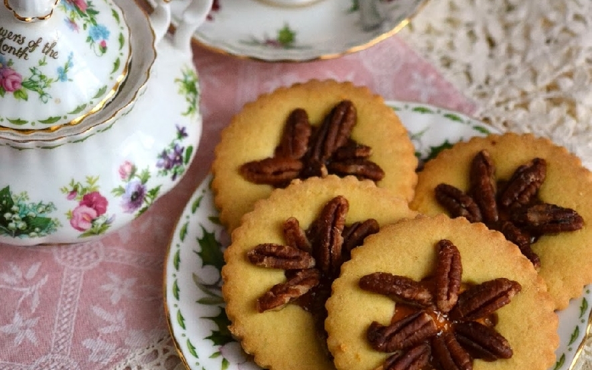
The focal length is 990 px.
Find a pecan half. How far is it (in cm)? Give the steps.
Pixel: (330, 235)
Endpoints: (326, 274), (335, 196)
Size in pixels = √((335 - 326)² + (274 - 196)²) = 79 px
True size ≈ 2.7 cm
Depth = focal length × true size / size in pixels = 990 × 2.7 / 79 = 33.8 cm
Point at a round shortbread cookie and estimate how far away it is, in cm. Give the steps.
Pixel: (317, 104)
Endpoints: (214, 160), (401, 124)
Size in pixels = √((401 - 214)² + (160 - 124)²) = 190 px
True size ≈ 7.3 cm
Depth = focal length × true size / size in pixels = 990 × 7.3 / 190 = 38.0 cm
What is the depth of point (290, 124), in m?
0.38
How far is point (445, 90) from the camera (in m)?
0.42
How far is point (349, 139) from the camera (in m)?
0.38
